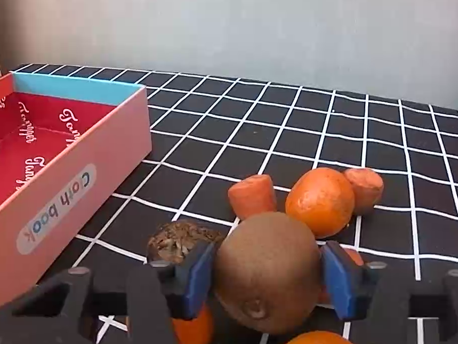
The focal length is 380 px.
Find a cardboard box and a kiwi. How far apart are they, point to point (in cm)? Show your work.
Cardboard box: at (24, 159), depth ≈ 26.5 cm
Kiwi: at (268, 268), depth ≈ 11.9 cm
Gap in the image plane ≈ 20.7 cm
Depth gap = 26.5 - 11.9 = 14.6 cm
Distance = √(gap in the image plane² + depth gap²) = √(20.7² + 14.6²) = 25.3 cm
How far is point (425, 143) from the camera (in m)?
0.328
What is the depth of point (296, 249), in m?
0.126
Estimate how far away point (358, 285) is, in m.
0.092
